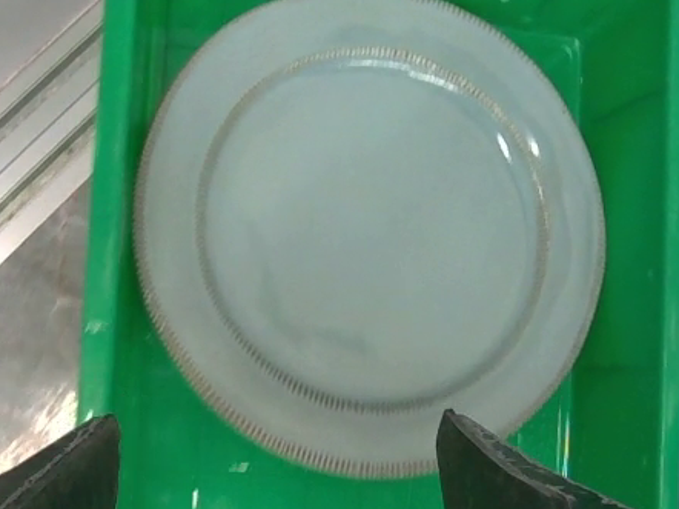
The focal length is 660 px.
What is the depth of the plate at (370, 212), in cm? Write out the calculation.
Physical size ≈ 21.8 cm
Edges: (158, 333), (573, 125)
Size in pixels = √((573 − 158)² + (333 − 125)²) = 464 px
Distance = focal length × physical size / size in pixels = 660 × 21.8 / 464 = 31.0 cm
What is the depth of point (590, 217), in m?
0.314
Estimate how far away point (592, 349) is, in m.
0.321
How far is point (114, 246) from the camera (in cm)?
23.7
